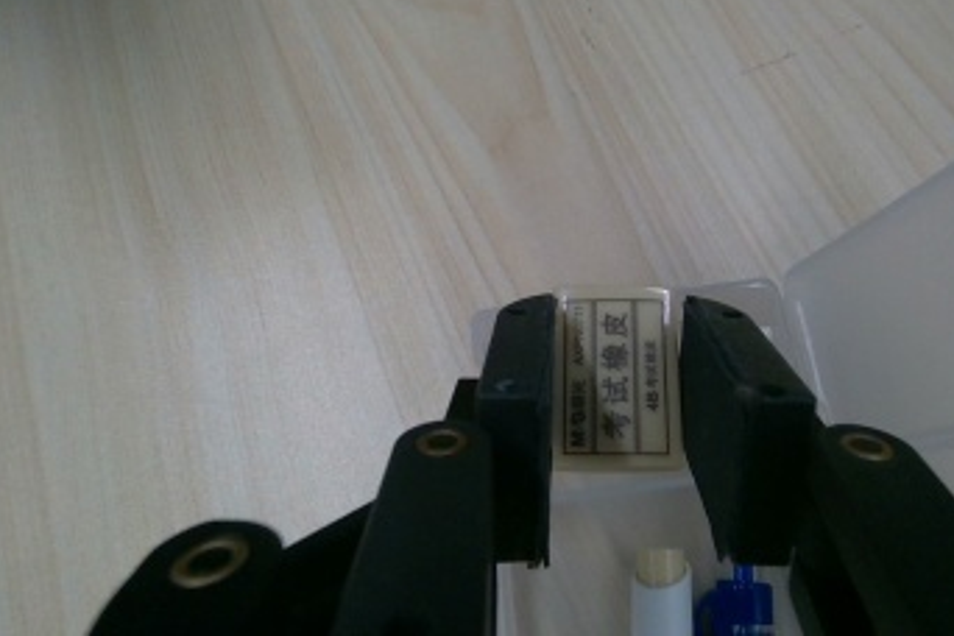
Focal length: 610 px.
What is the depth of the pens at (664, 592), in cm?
12.4
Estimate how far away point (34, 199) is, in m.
0.169
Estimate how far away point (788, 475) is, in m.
0.071
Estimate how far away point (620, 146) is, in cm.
17.6
